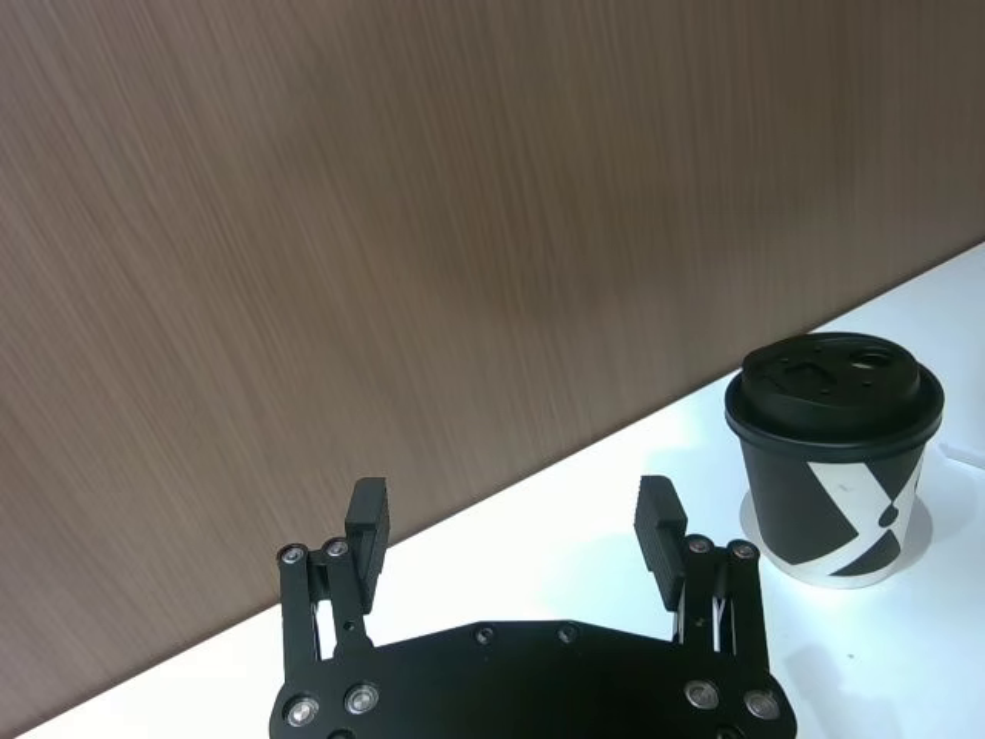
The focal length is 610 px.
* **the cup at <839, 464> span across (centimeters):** 8.3
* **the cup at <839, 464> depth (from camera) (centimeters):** 24.9
